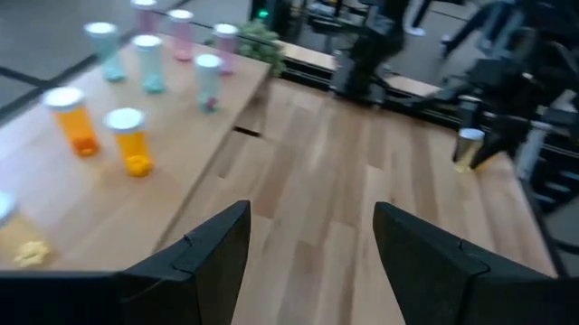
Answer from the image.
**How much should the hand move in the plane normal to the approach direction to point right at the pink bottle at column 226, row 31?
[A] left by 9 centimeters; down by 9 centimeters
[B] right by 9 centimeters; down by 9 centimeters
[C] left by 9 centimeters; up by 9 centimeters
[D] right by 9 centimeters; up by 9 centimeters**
[C]

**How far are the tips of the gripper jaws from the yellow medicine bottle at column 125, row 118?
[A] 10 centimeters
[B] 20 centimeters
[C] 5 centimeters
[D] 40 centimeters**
[B]

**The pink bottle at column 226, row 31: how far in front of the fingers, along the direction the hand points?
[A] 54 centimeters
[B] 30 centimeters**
[B]

